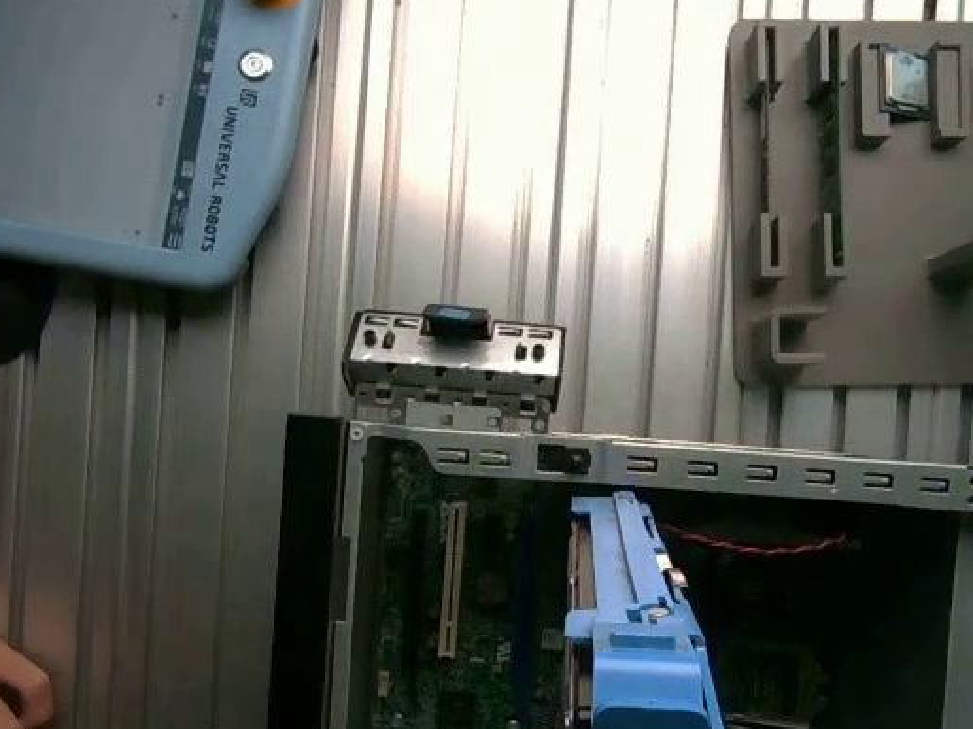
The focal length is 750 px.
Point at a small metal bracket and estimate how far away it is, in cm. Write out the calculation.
Position in the image: (454, 352)
Endpoints: (342, 358), (562, 376)
Size in the image = sqrt((562 - 342)^2 + (376 - 358)^2) = 221 px
True size: about 9.0 cm
Depth = focal length * true size / size in the image = 750 * 9.0 / 221 = 30.5 cm
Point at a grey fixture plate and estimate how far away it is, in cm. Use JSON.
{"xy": [904, 176], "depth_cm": 44.2}
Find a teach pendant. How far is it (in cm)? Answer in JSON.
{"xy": [131, 119], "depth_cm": 40.1}
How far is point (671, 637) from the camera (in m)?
0.121
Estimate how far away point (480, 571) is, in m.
0.422
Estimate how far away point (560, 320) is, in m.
0.440
